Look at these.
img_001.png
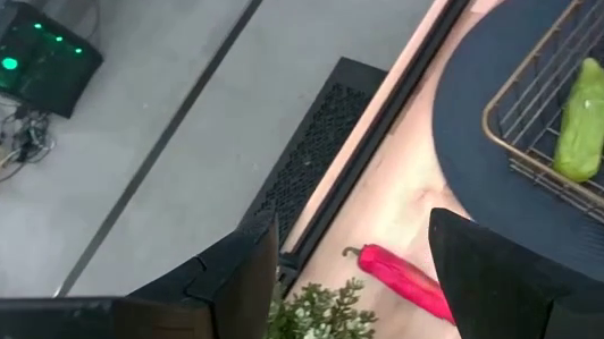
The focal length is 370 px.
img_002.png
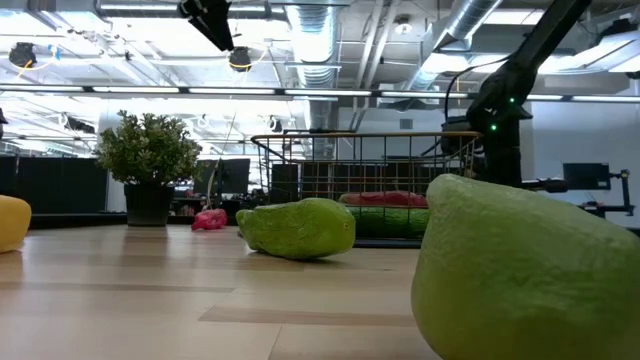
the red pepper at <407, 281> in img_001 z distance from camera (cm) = 38
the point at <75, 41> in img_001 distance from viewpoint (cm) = 227
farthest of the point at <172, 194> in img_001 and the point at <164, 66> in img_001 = point at <164, 66> in img_001
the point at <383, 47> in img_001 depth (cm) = 151
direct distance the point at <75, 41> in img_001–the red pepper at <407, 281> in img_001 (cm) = 257
